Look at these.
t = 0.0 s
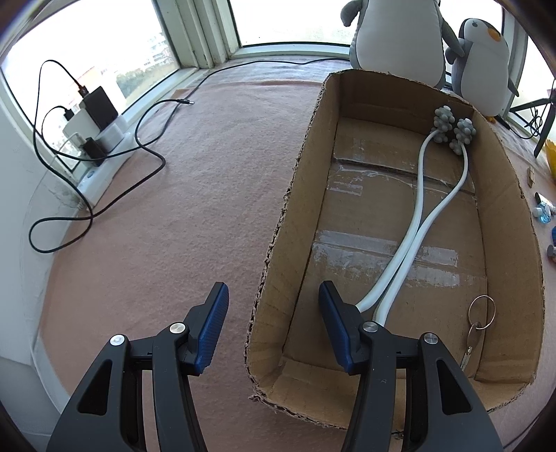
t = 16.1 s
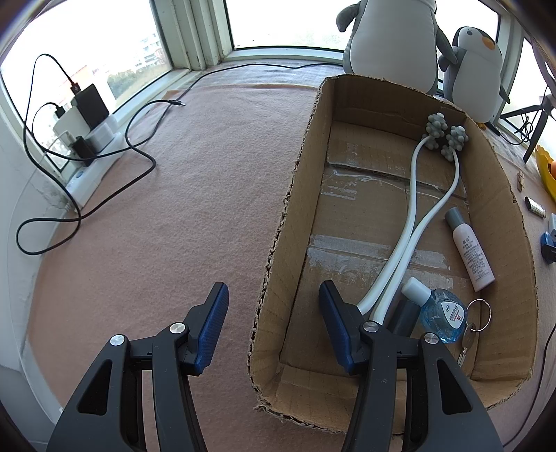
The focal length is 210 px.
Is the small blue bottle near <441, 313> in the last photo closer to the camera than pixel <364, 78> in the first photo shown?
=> Yes
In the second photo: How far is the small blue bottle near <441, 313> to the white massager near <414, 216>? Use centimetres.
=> 7.4 cm
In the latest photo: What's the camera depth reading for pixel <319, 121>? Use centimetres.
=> 14.4 cm
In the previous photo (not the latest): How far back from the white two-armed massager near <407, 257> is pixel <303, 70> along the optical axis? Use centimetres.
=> 19.4 cm
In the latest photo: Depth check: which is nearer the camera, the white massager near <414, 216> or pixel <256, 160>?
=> The white massager near <414, 216>
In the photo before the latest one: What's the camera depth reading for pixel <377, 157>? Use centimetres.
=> 17.3 cm
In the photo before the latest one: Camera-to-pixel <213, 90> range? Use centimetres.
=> 30.9 cm
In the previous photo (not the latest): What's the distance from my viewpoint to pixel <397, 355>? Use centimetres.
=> 6.2 cm
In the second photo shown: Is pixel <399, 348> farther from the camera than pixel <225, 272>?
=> No
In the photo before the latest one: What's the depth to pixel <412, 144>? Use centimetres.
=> 17.8 cm
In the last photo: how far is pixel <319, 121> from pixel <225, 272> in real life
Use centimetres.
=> 13.0 cm
